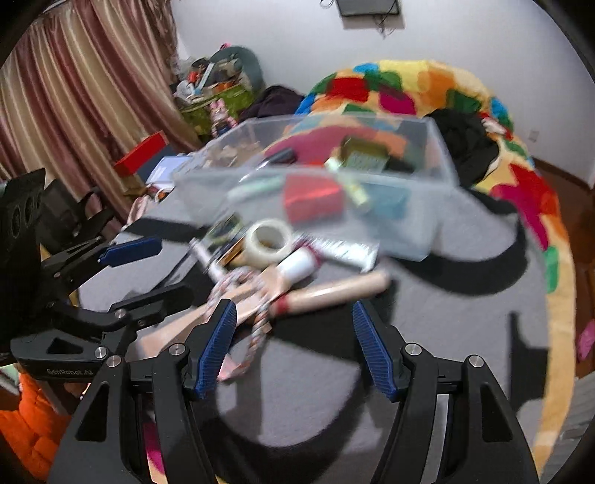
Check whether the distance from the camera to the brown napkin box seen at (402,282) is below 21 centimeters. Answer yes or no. brown napkin box not found
Point to the tape roll. (270,242)
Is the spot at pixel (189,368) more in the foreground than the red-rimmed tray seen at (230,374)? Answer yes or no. red-rimmed tray not found
How far from the camera would you say the red box seen at (312,197) is in centimetres? Leave out the unit. 16.7
Do you have the colourful quilt in sight? Answer yes or no. yes
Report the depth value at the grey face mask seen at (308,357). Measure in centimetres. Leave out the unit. no grey face mask in view
